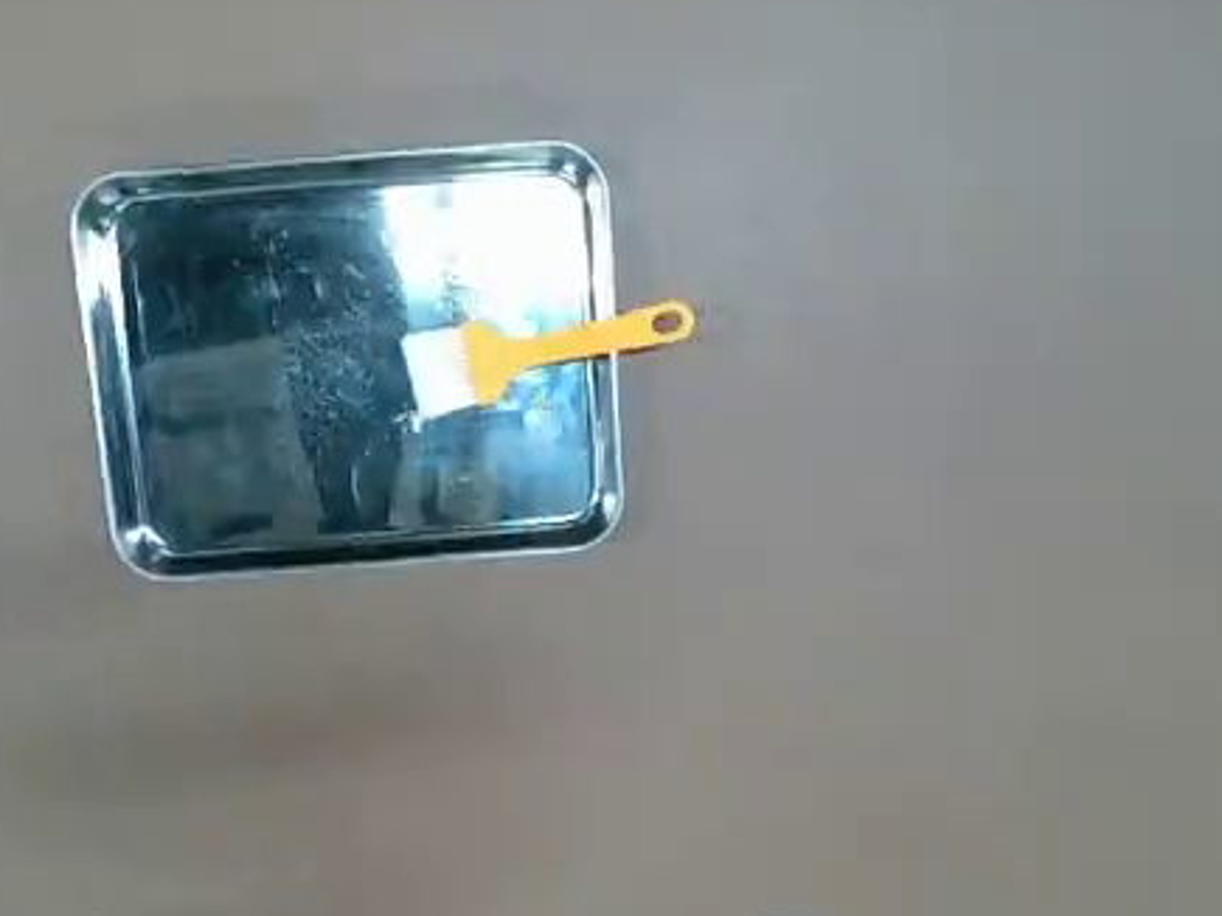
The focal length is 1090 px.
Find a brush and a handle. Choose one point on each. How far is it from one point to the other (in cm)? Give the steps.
Brush: at (462, 363), depth ≈ 56.3 cm
Handle: at (669, 321), depth ≈ 55.1 cm
Gap across the image ≈ 10.7 cm
Depth gap = 56.3 - 55.1 = 1.2 cm
Straight-line distance = sqrt(gap across the image^2 + depth gap^2) = sqrt(10.7^2 + 1.2^2) = 10.8 cm
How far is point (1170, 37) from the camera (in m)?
0.543
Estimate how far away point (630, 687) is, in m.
0.598
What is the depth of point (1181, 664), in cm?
60.1
